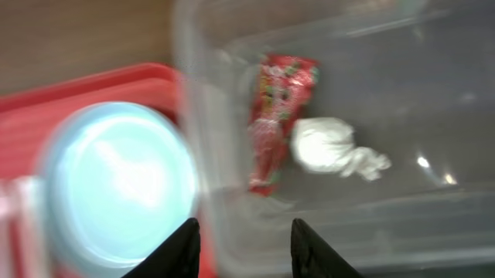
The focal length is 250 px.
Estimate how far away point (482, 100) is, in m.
0.213
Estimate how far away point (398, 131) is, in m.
0.223
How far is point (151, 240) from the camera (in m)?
0.244
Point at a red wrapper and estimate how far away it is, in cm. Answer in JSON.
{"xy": [289, 72], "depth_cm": 23.3}
